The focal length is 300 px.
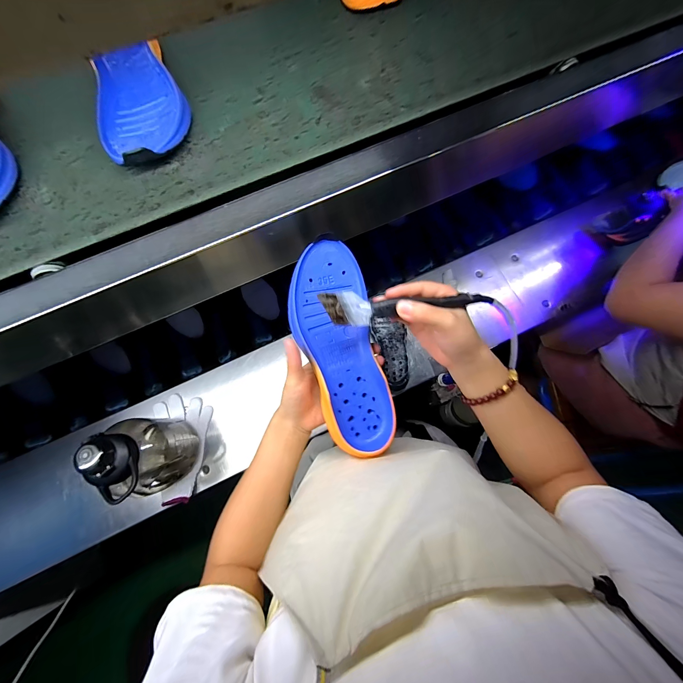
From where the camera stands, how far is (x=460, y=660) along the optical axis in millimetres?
153

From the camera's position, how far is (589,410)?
839 millimetres

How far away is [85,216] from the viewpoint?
1.044ft

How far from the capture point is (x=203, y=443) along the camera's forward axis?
2.167ft

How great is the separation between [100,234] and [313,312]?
23.8 centimetres

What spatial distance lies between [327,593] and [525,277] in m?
0.82

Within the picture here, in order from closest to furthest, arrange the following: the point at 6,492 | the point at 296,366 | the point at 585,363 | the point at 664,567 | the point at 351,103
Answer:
the point at 664,567 → the point at 296,366 → the point at 351,103 → the point at 6,492 → the point at 585,363

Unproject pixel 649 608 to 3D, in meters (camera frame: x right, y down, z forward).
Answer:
(0.169, 0.146, 0.164)

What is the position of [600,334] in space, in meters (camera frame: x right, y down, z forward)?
(0.656, -0.018, 0.756)

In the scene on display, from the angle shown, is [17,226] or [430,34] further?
[430,34]

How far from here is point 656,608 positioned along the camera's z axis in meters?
0.16

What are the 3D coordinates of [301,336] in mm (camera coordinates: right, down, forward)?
(-44, -5, 328)

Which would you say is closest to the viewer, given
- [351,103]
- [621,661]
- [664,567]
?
[621,661]

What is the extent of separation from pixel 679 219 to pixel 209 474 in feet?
3.55

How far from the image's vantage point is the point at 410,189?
79.2 cm

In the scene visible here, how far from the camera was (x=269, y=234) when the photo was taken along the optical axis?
73.6 centimetres

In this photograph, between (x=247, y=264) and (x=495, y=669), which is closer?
(x=495, y=669)

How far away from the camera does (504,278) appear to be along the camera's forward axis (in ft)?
2.51

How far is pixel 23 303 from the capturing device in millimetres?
297

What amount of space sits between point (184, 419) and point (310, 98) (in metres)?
0.64

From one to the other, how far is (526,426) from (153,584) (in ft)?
4.70

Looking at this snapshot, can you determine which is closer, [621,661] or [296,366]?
[621,661]

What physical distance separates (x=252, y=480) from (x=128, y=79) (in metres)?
0.48
